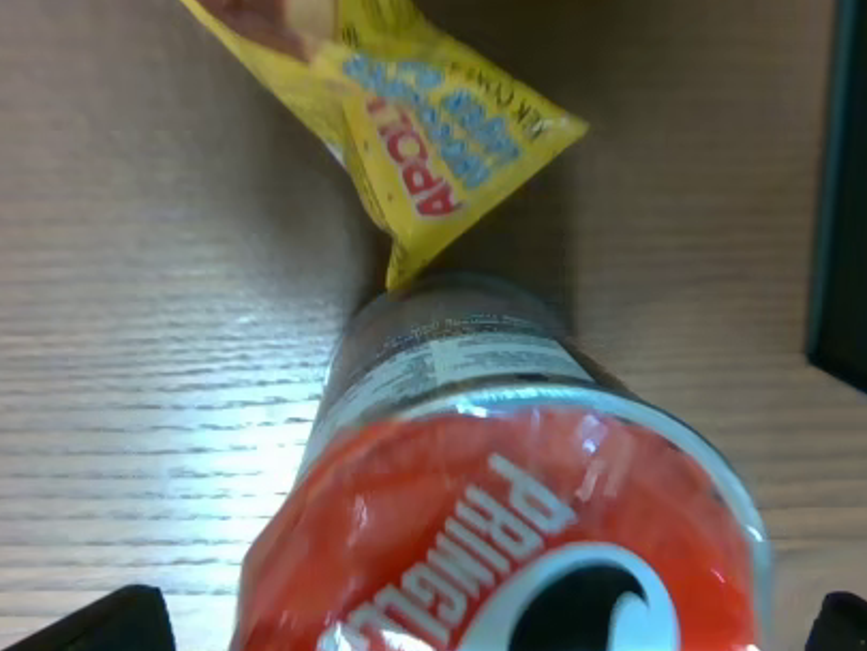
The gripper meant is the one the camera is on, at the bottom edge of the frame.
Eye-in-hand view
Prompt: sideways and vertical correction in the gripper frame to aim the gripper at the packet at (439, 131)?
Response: left: 0.8cm, up: 5.6cm

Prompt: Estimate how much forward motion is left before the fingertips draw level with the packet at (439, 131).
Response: 7.4cm

